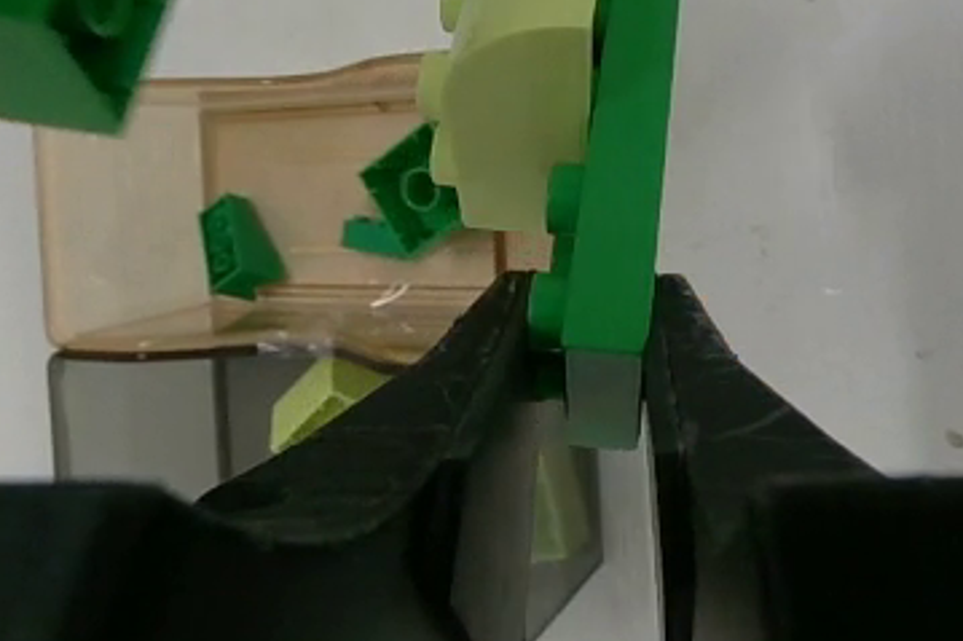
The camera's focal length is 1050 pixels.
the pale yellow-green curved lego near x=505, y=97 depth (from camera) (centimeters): 13.0
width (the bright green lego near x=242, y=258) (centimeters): 2.2
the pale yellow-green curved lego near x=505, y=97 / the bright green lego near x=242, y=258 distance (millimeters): 250
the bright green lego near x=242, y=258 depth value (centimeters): 34.9
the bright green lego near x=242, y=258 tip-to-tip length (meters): 0.035
